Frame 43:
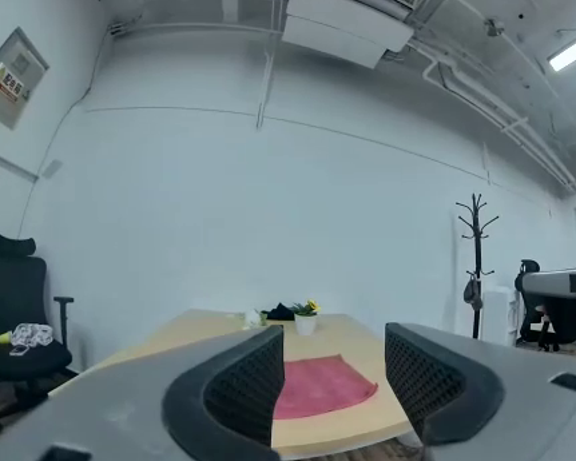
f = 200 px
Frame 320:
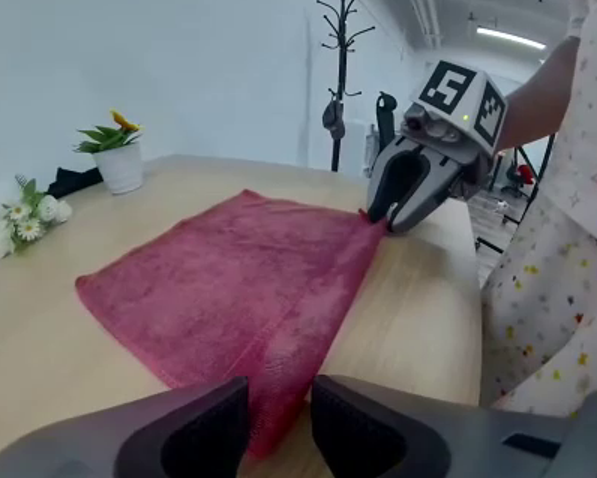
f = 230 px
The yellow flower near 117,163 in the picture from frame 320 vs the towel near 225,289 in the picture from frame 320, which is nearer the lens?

The towel

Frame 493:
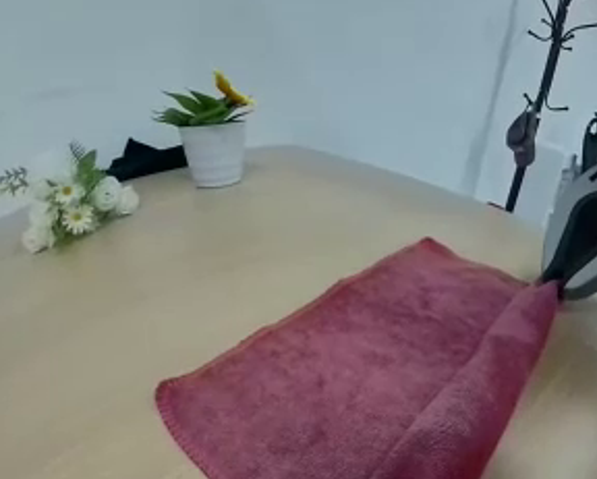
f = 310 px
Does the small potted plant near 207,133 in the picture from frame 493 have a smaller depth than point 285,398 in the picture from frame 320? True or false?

False

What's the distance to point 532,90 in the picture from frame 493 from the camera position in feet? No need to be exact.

5 feet

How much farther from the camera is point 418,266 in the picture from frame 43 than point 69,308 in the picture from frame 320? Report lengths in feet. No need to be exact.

4 feet

